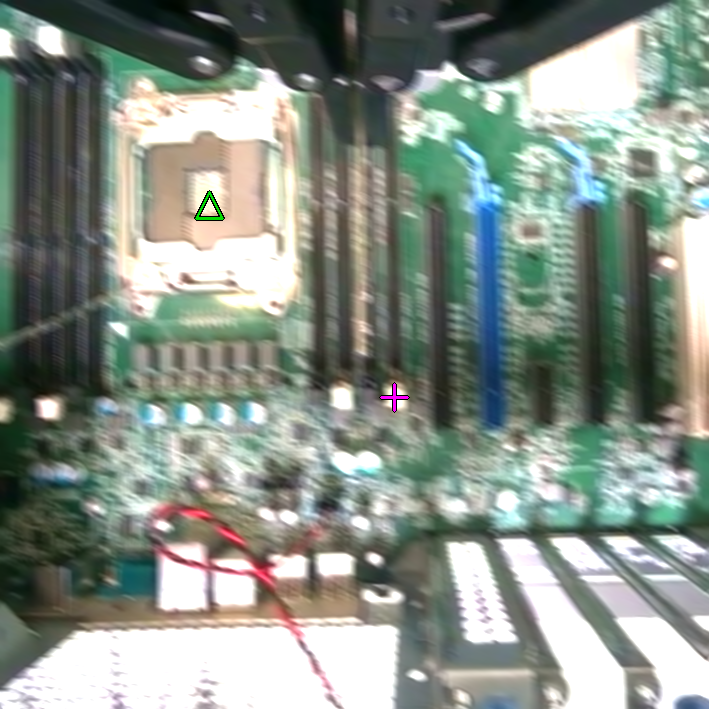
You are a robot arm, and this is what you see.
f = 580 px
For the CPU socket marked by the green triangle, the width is 7 centimetres.
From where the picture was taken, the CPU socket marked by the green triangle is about 24 centimetres away.
